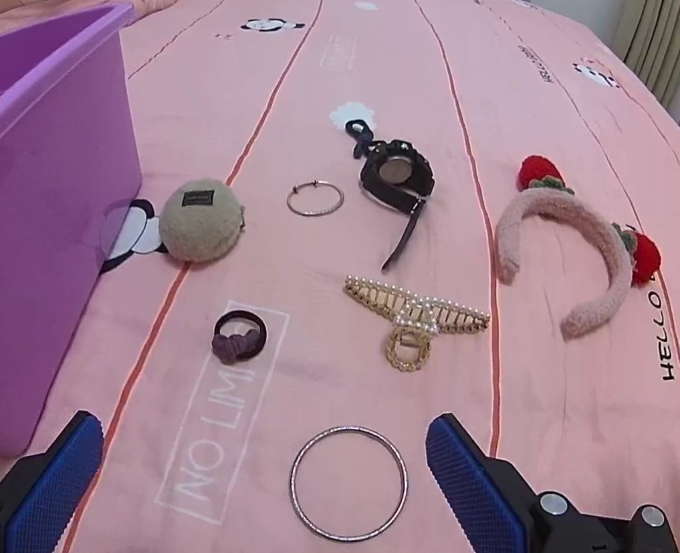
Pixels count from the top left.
Estimate how far from the lens the black watch is. Don't guess: give n/a if it isn't shown.
386 millimeters
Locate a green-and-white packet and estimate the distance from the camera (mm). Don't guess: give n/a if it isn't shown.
n/a
Find the round beige pouch. Give the pixel, then the depth in mm. Don't guess: give n/a if it isn't shown.
(201, 219), 291 millimeters
